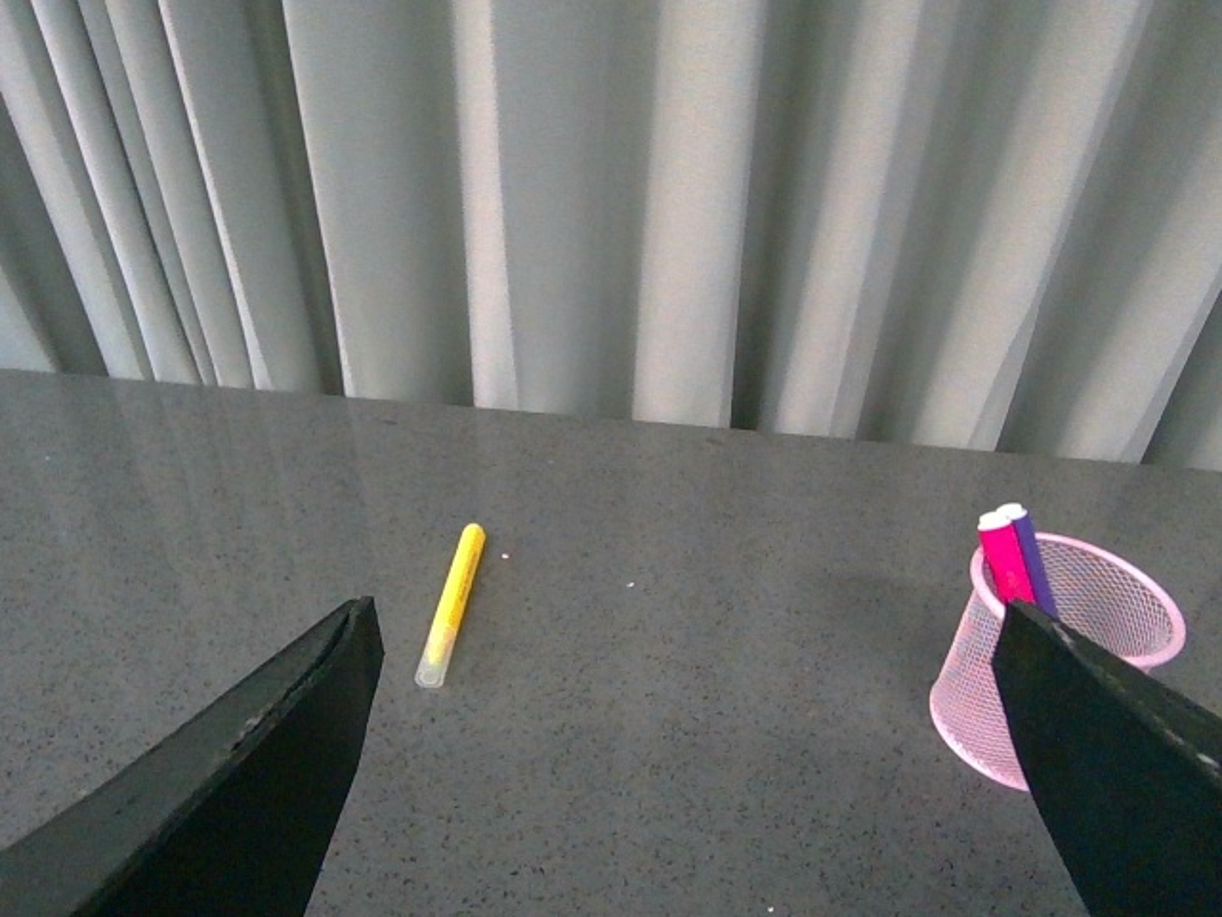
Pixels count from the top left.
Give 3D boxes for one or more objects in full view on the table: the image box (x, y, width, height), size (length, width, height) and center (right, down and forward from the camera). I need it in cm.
yellow marker: [414, 523, 71, 165]; [12.4, 1.6, 1.6]; [-9.5, 8.6, 45.9] cm

